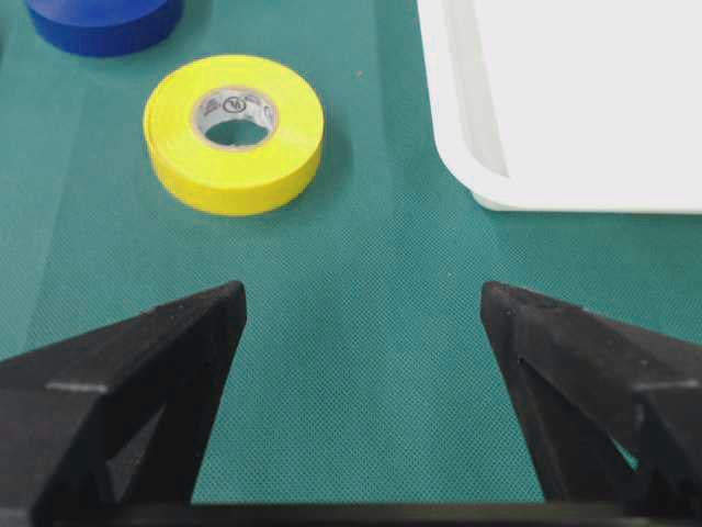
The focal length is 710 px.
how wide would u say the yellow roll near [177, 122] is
71 millimeters
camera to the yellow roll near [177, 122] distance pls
290 millimeters
